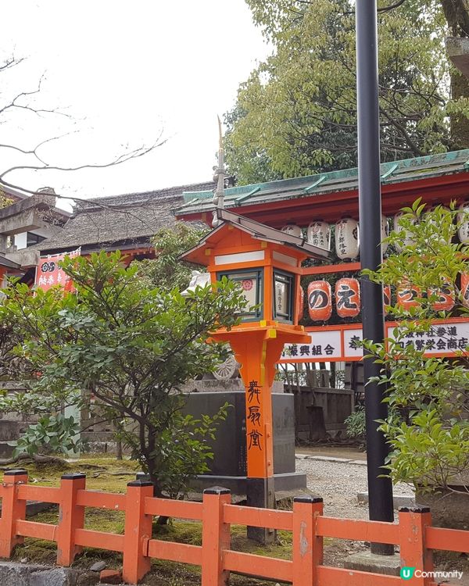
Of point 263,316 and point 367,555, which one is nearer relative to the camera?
point 367,555

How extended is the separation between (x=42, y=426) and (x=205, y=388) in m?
3.11

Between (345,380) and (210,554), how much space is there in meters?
20.5

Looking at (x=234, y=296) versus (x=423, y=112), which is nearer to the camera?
(x=234, y=296)

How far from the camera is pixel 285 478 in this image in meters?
7.98

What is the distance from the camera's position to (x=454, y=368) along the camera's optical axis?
3.85m

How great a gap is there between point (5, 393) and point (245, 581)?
4043 mm

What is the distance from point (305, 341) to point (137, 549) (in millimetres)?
3052

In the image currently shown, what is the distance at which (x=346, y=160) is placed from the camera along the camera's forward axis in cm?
1938

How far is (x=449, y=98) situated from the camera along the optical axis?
1692 cm

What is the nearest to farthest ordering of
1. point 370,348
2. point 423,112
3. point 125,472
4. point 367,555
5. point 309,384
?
1. point 370,348
2. point 367,555
3. point 125,472
4. point 423,112
5. point 309,384

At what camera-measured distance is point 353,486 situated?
10719mm

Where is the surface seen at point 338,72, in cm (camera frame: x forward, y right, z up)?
(1619, 268, 570)

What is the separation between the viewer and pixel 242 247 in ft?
22.4

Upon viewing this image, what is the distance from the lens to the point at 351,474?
40.0ft

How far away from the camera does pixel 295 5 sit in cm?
1811

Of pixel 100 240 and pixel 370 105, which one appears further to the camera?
pixel 100 240

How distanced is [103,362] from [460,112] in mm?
11874

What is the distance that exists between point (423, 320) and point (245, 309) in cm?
279

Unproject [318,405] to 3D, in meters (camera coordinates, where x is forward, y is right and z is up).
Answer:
(20.66, 2.77, -3.72)

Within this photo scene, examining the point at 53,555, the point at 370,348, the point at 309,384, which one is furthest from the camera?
the point at 309,384

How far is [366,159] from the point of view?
210 inches

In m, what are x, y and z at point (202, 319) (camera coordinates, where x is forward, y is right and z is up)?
(5.90, -0.31, -0.25)
